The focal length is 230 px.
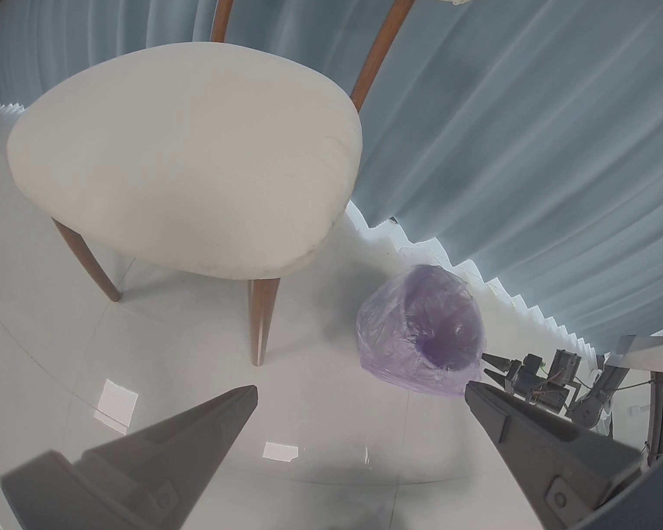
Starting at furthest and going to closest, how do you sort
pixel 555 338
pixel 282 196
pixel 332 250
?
pixel 555 338 → pixel 332 250 → pixel 282 196

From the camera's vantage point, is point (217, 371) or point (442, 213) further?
point (442, 213)

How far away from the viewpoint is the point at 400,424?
0.489 m

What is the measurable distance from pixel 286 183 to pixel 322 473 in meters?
0.560

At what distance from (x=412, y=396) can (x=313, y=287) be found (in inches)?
16.34

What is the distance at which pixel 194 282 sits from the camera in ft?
1.704

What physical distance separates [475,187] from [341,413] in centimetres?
67.4

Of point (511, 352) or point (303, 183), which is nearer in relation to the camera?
point (303, 183)

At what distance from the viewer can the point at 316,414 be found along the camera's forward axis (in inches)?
17.78

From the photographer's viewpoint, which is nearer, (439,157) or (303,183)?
(303,183)

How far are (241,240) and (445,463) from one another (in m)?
0.757

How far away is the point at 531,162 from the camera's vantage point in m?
0.468

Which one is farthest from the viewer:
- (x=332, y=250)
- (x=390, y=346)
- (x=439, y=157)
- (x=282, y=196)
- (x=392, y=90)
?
(x=332, y=250)

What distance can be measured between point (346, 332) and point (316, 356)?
0.349 ft

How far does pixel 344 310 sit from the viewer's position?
2.006 feet

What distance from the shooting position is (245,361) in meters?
0.468

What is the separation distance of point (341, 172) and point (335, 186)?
0.019 meters

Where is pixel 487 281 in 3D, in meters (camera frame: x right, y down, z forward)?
(0.663, 0.066, 0.825)

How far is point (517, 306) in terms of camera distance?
2.948ft

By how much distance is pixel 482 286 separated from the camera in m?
0.868

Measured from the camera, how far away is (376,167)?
0.647 m

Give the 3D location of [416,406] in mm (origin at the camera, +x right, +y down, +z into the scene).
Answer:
(229, 393, 527)

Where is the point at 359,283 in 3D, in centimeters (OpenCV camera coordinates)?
(8.5, 5.4, 67.2)
